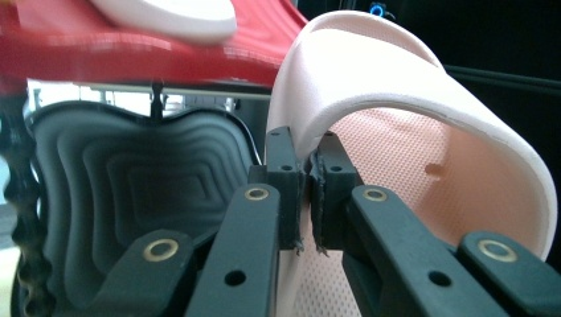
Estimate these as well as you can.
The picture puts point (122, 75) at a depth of fourteen centimetres.
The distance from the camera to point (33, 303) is eighteen centimetres.
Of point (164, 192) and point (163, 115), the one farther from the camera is point (163, 115).
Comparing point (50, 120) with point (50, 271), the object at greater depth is point (50, 120).
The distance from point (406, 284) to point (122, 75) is fifteen centimetres.
